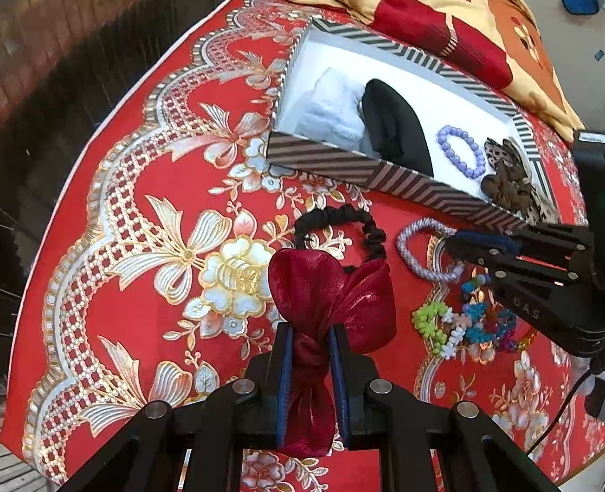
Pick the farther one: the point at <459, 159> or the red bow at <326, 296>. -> the point at <459, 159>
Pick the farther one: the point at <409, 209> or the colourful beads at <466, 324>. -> the point at <409, 209>
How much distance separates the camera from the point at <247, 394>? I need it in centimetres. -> 7.1 cm
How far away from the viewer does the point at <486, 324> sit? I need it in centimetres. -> 18.7 cm
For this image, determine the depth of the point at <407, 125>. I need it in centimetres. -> 20.0 cm
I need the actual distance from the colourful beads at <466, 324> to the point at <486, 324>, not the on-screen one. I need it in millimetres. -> 26 mm
